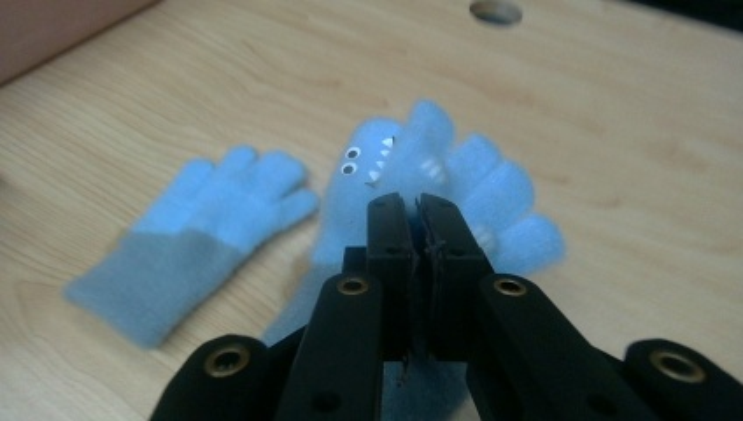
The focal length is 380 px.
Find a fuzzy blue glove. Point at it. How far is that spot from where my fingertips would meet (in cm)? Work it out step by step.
Where the fingertips would meet: pixel (401, 232), depth ≈ 11.2 cm
Fuzzy blue glove: pixel (228, 204), depth ≈ 21.5 cm
Forward = object depth − fingertip depth = 21.5 − 11.2 = 10.3 cm
Right of the fingertips ≈ -8.9 cm
Down from the fingertips ≈ -1.0 cm
Total distance = √(forward² + right² + down²) = √(10.3² + (-8.9)² + (-1.0)²) = 13.6 cm
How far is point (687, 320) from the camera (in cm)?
19.9
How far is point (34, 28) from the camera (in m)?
0.275
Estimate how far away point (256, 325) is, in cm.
19.2
